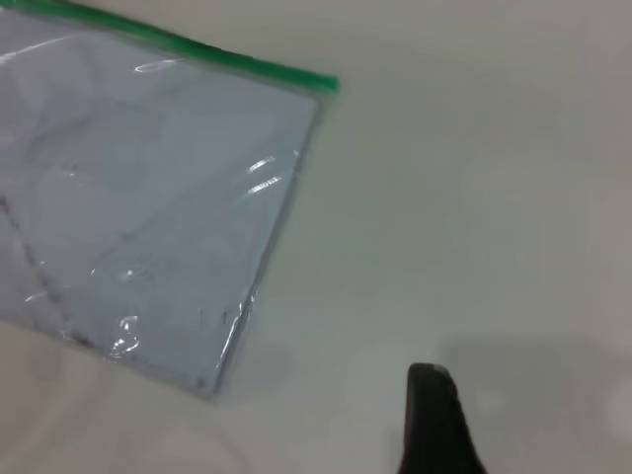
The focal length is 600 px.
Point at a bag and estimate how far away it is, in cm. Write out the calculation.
Position in the image: (148, 198)
Edge pixels: (83, 344), (171, 35)
Span in the image = √((171 - 83)² + (344 - 35)²) = 321 px
Real span ≈ 23.6 cm
Distance = focal length · real span / span in the image = 600 · 23.6 / 321 = 44.1 cm
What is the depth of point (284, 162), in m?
0.424
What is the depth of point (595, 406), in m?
0.365
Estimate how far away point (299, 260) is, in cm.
40.9
